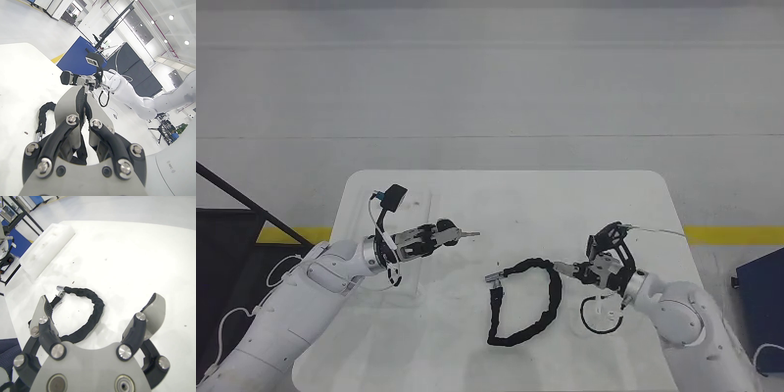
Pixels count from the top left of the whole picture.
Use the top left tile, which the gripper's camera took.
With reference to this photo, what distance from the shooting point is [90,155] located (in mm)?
410

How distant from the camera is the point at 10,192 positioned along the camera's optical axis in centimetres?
17.1

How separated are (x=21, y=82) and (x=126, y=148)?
1.392 feet

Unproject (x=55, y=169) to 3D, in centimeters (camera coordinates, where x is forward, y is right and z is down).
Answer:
(5.9, -2.4, 4.1)

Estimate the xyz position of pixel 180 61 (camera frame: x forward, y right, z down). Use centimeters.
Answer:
(629.4, 455.0, -199.9)

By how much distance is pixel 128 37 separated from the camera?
6378 mm

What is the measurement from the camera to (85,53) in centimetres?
111.0

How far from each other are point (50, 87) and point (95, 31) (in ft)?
23.653

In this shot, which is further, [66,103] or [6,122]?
[6,122]

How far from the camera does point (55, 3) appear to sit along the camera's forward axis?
14.993 feet

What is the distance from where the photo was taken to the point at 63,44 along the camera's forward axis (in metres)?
3.594

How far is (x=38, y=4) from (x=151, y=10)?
209.96 inches

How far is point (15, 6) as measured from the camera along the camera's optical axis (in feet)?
8.320

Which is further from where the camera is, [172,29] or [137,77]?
[172,29]

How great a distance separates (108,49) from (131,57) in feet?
9.250

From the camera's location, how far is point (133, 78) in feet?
14.193

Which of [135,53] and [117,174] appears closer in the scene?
[117,174]
